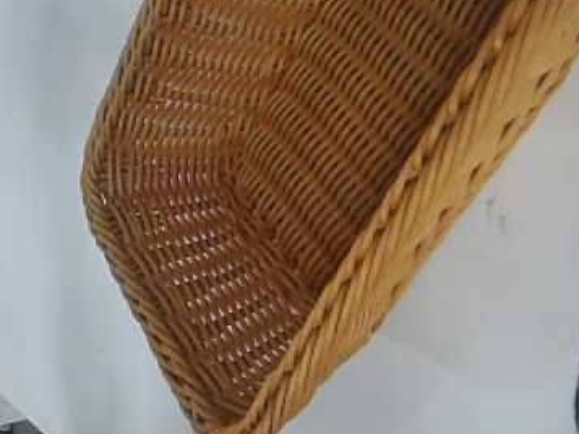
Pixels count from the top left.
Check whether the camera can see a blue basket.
no

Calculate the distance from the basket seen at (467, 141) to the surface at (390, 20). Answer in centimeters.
12.7 centimetres

